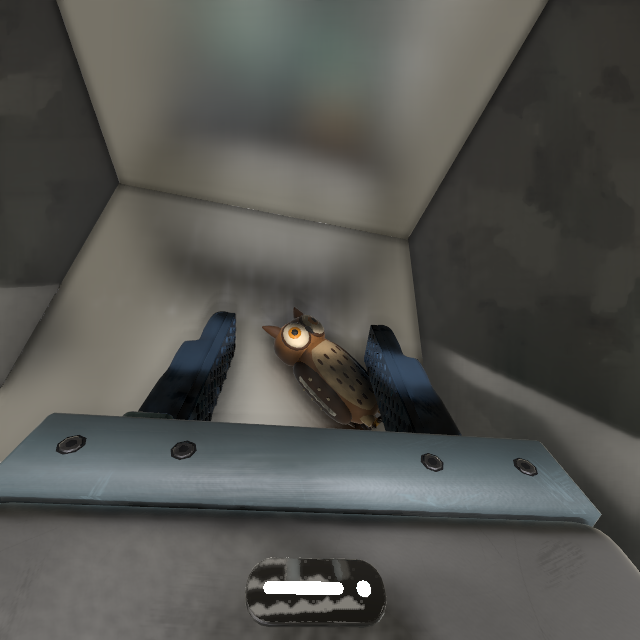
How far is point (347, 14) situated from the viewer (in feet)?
0.45

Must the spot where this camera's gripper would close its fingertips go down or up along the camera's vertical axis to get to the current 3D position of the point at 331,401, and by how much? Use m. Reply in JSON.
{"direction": "down", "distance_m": 0.028}

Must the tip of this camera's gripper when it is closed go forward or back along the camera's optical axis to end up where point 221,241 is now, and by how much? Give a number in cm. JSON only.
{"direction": "forward", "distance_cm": 4.1}

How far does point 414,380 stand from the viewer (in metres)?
0.12

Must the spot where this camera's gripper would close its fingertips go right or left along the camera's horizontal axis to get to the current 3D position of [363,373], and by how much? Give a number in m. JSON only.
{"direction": "right", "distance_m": 0.029}

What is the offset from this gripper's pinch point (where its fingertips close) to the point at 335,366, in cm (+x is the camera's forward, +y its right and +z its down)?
(-1.1, 1.5, 1.3)

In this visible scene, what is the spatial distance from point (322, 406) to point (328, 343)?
2.9 centimetres

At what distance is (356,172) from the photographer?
197 mm

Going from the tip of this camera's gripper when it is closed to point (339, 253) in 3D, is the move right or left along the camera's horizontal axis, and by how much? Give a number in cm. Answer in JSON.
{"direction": "right", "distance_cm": 2.1}

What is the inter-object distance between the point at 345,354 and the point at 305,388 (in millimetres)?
25

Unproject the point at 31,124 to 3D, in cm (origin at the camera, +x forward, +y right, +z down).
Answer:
(13.5, -11.5, -7.8)

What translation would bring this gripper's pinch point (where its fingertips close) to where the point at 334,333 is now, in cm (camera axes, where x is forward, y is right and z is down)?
(2.4, 1.7, -0.1)

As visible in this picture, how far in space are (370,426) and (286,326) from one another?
62 mm

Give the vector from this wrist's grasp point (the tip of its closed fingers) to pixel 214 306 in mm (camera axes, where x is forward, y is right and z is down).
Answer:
(18, -48, -15)

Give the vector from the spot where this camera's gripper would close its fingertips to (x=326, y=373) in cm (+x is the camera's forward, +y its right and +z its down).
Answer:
(-1.3, 1.1, 1.6)

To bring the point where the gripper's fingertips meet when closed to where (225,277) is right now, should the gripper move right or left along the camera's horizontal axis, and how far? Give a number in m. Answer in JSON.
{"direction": "left", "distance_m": 0.045}

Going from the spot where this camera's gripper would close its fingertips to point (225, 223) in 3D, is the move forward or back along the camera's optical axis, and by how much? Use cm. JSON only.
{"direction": "forward", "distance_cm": 5.0}

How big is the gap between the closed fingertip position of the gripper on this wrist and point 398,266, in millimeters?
96

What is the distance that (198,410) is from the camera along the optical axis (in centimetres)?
9.9

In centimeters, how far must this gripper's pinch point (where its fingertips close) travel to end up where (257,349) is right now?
2.6
